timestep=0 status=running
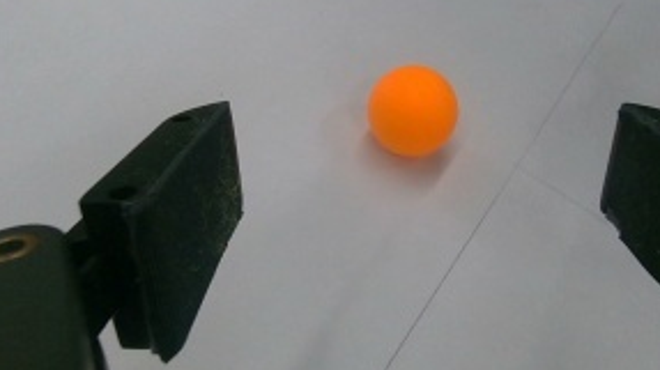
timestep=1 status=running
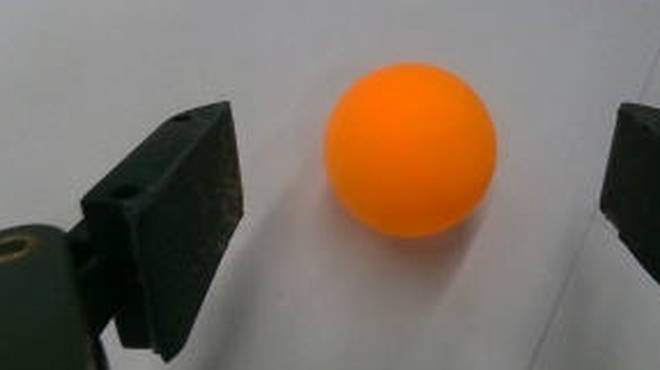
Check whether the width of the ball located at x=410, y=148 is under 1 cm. no
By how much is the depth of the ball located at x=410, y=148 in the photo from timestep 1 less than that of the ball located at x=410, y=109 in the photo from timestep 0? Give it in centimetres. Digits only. 10.7
